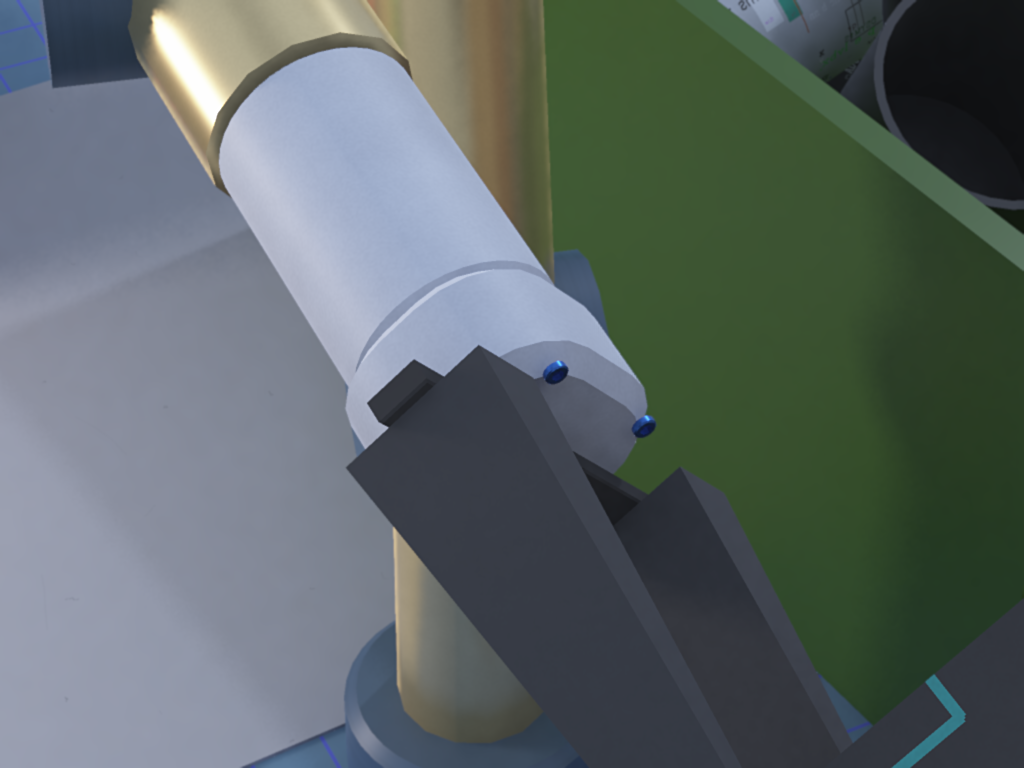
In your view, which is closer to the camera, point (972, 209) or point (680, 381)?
point (972, 209)

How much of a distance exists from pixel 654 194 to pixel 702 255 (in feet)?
0.09

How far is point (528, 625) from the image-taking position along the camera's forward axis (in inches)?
19.55

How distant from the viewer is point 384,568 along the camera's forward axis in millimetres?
1013

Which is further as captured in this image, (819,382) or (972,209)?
(819,382)

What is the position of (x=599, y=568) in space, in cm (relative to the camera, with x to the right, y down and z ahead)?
(1.5, 3.2, 49.3)

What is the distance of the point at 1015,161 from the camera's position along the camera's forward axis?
1.03 m

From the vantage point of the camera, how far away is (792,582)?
0.97 meters

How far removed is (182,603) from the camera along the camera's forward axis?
1.00 m

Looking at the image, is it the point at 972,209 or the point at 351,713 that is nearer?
the point at 972,209

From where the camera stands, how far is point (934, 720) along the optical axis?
1.536 ft

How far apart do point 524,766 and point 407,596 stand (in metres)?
0.07

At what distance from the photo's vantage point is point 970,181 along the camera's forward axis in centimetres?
102.9

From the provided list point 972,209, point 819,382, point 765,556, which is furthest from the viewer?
point 765,556

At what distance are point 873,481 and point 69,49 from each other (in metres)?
0.35

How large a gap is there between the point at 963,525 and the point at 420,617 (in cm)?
16.7

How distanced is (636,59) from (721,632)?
0.40m

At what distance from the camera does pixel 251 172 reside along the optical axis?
595mm

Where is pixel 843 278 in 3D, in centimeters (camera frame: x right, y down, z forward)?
(10.1, -3.2, 87.1)

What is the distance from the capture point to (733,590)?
55.8 cm

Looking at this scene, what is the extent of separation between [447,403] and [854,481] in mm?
415

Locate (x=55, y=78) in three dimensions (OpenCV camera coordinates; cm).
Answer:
(-10.3, -6.9, 64.7)

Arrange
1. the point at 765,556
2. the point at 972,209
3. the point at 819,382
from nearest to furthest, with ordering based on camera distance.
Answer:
1. the point at 972,209
2. the point at 819,382
3. the point at 765,556
